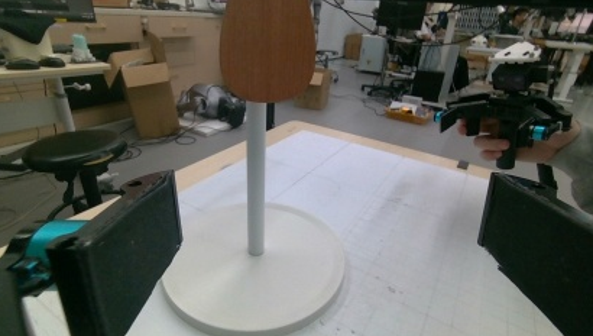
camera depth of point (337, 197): 20.1 in
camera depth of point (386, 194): 20.7 in
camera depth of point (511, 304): 13.1 in
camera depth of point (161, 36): 102.6 in
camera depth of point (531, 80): 15.5 in
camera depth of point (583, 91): 204.4 in
